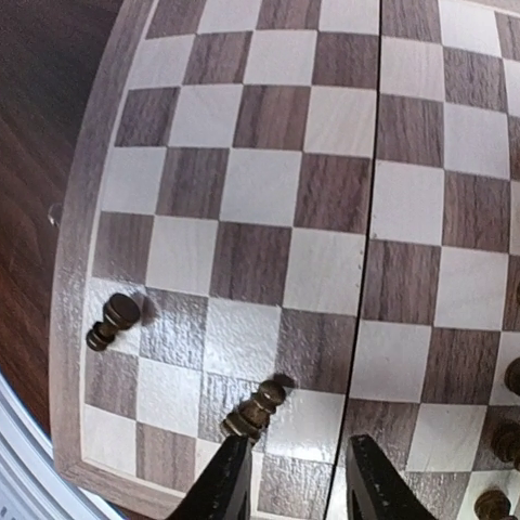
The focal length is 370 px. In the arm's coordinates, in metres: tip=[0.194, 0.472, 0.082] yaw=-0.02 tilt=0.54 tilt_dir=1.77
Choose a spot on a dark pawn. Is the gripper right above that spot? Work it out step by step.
Dark pawn: pixel (121, 311)
Where the gripper would land: (312, 410)
Gap right in the image ≈ -0.075 m
Gap up in the image ≈ 0.039 m
Image right, in the arm's axes = (cos(yaw), sin(yaw)) = (cos(-0.02), sin(-0.02)) = (1.000, -0.020)
Image up, in the arm's axes = (-sin(yaw), cos(yaw)) = (0.020, 1.000)
Move = gap right × image right + gap up × image up = -0.075 × (1.000, -0.020) + 0.039 × (0.020, 1.000) = (-0.074, 0.041) m
Goal = tip + move = (0.194, 0.472) + (-0.074, 0.041) = (0.120, 0.513) m
Length of the move = √((-0.074)² + 0.041²) = 0.085 m
Lined up (within 0.02 m)? 0.085 ≥ 0.02, so no
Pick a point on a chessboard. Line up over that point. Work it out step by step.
Chessboard: pixel (302, 184)
Where the gripper would land: (312, 410)
Gap right in the image ≈ -0.002 m
Gap up in the image ≈ 0.087 m
Image right, in the arm's axes = (cos(yaw), sin(yaw)) = (cos(-0.02), sin(-0.02)) = (1.000, -0.020)
Image up, in the arm's axes = (-sin(yaw), cos(yaw)) = (0.020, 1.000)
Move = gap right × image right + gap up × image up = -0.002 × (1.000, -0.020) + 0.087 × (0.020, 1.000) = (0.000, 0.087) m
Goal = tip + move = (0.194, 0.472) + (0.000, 0.087) = (0.194, 0.559) m
Length of the move = √(0.000² + 0.087²) = 0.087 m
Lined up already (within 0.02 m)? 0.087 ≥ 0.02, so no
